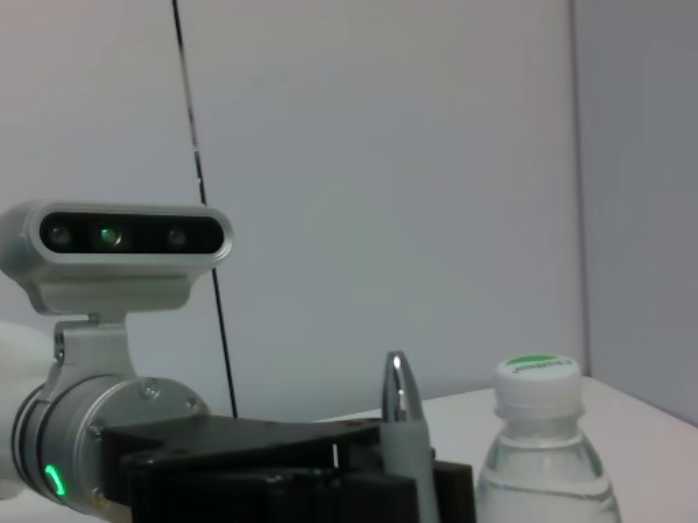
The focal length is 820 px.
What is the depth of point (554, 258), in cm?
79.2
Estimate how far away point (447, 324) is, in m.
0.804
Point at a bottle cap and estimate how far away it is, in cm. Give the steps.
Location: (539, 387)
Edges: (539, 354), (539, 418)
Size in the image = 418 - 354 = 64 px
True size ≈ 2.6 cm
Distance = focal length × true size / size in the image = 820 × 2.6 / 64 = 33.3 cm
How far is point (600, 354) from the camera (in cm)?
78.9
